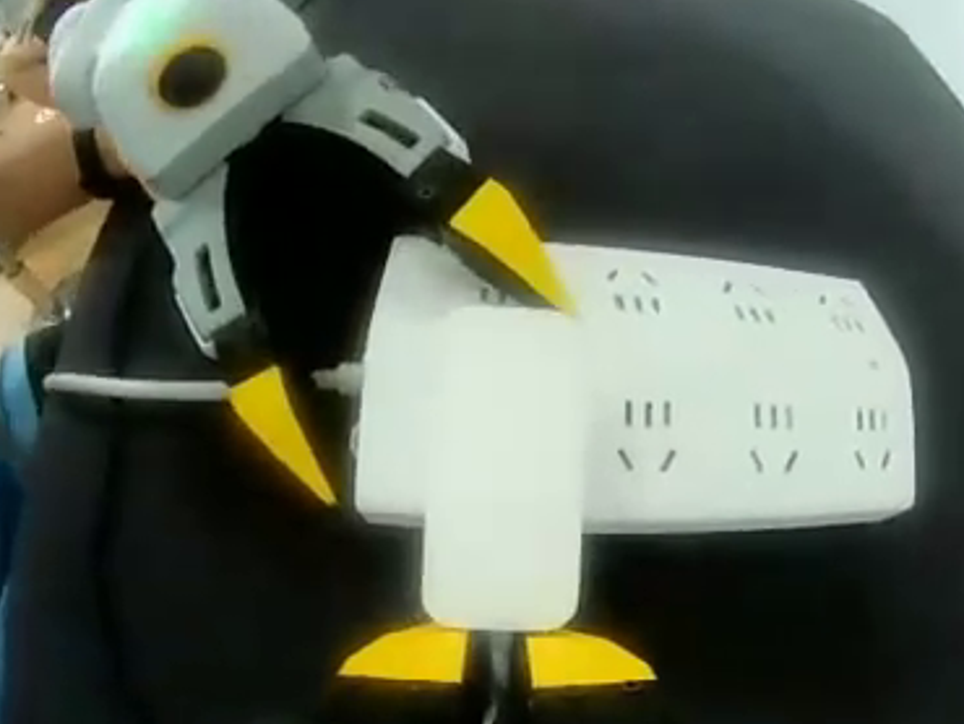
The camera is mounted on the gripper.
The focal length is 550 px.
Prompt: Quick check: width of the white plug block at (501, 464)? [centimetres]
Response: Approximately 3.2 cm

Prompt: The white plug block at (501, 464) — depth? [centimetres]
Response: Approximately 10.6 cm

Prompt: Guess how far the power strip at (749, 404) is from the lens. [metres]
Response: Approximately 0.165 m

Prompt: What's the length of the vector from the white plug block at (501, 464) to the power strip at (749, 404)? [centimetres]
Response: Approximately 10.0 cm

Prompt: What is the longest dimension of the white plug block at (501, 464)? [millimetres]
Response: Approximately 65 mm

